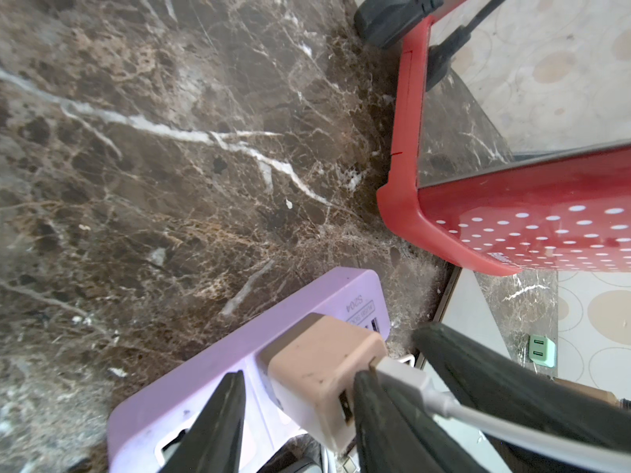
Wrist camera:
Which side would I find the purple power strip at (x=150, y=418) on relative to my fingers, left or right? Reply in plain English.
Relative to the end effector, the purple power strip at (x=150, y=418) falls on the left.

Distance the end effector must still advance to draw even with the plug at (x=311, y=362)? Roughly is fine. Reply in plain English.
To be level with the plug at (x=311, y=362), the gripper must still advance 0.01 meters.

